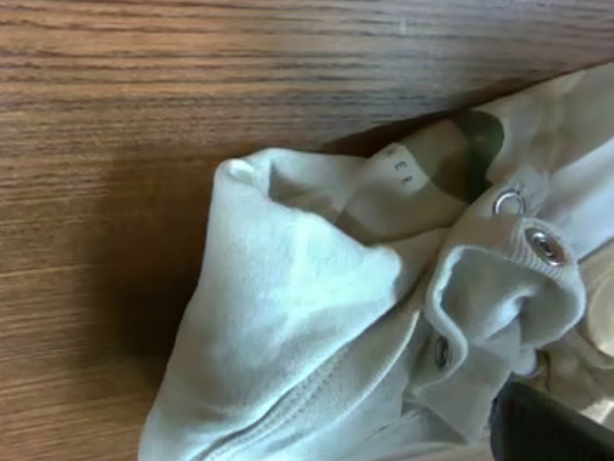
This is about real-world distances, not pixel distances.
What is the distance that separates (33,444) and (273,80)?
0.13m

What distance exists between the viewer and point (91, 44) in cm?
12.3

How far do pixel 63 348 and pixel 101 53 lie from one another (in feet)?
0.27

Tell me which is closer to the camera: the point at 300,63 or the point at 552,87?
the point at 300,63

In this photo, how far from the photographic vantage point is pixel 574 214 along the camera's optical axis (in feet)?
0.64

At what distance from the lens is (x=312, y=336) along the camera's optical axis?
13.9 cm

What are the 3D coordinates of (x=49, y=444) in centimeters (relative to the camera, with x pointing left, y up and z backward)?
(7.8, -6.5, -16.4)

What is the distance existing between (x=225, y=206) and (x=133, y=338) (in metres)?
0.06

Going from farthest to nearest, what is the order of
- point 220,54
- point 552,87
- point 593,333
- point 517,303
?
point 593,333 > point 552,87 > point 517,303 > point 220,54

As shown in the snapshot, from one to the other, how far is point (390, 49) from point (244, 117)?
0.04 metres

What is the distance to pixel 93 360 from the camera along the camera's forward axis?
0.16m

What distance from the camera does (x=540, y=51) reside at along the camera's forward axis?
0.583 ft

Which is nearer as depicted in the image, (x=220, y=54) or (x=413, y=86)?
(x=220, y=54)

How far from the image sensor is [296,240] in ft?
0.43

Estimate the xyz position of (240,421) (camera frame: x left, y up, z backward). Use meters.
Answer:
(0.017, -0.047, -0.139)

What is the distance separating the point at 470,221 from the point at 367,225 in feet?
0.09

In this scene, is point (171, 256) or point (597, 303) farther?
point (597, 303)

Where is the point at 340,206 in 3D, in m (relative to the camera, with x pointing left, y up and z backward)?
(-0.009, 0.007, -0.159)

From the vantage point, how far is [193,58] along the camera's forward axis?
0.13 meters

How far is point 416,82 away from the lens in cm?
16.4

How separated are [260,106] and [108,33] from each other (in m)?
0.04

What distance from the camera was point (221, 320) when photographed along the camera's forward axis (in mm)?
134

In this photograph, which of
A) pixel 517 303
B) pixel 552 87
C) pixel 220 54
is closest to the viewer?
pixel 220 54
